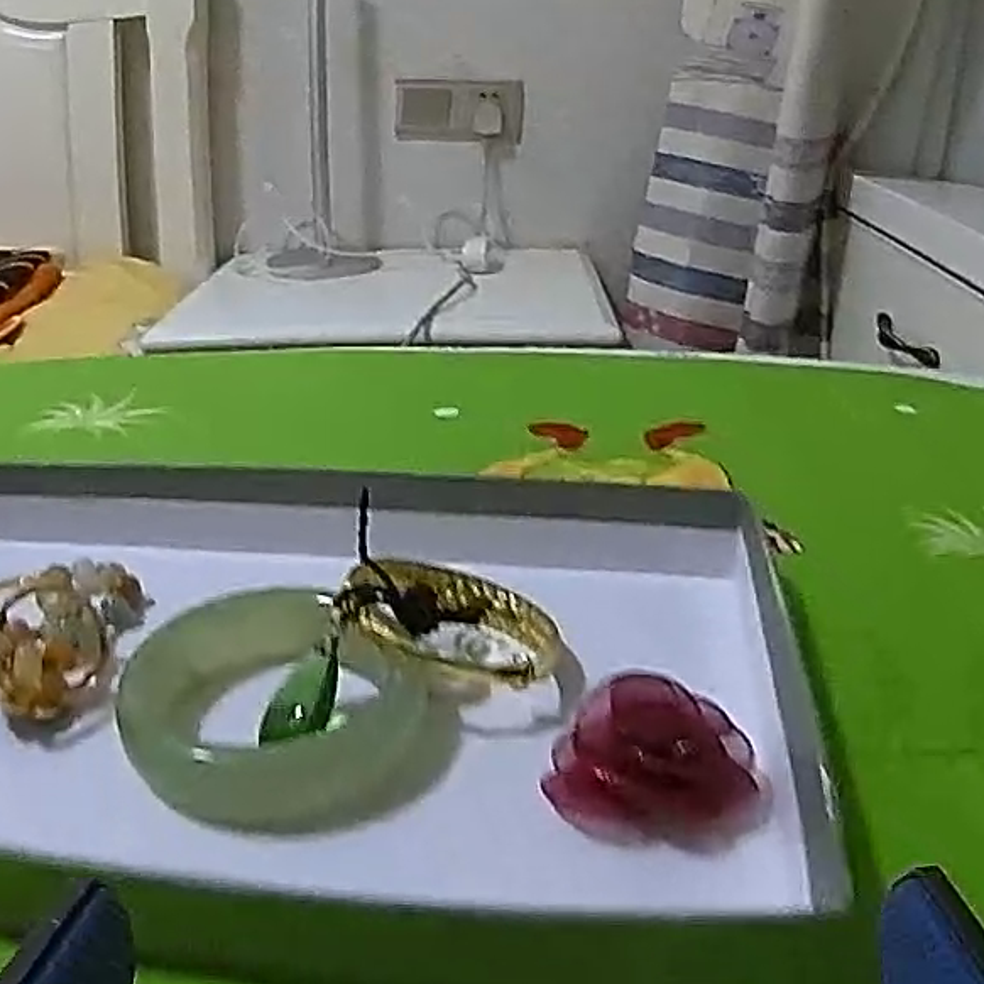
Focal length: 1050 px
How wide is the dark red flower @ (656, 759), so I know how far to open the claw? [cm] Answer in JSON.
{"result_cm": 5.0}
Quick check: how far is the dark red flower @ (656, 759) from the grey shallow box @ (335, 937)? [cm] Answer in JSON.
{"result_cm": 8.2}
